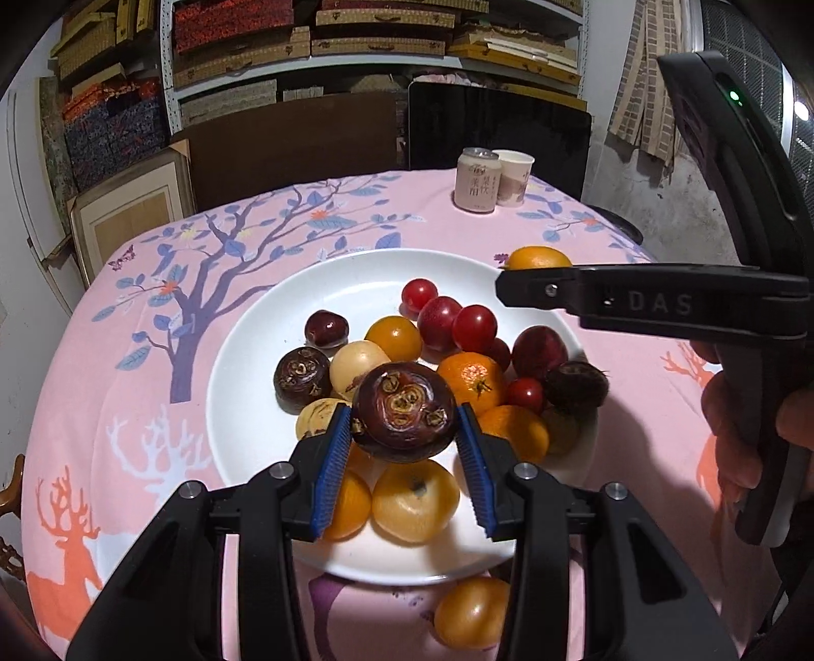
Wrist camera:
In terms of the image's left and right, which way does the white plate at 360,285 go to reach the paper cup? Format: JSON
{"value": "right"}
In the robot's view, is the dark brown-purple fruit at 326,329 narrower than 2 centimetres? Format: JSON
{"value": false}
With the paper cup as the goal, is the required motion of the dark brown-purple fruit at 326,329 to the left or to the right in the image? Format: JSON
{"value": "right"}
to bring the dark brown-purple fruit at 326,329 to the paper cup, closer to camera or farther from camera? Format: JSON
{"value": "farther"}
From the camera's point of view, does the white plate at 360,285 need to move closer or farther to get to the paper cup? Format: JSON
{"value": "farther"}
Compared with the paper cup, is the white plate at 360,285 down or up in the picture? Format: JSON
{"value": "down"}
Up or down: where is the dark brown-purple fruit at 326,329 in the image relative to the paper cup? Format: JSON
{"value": "down"}
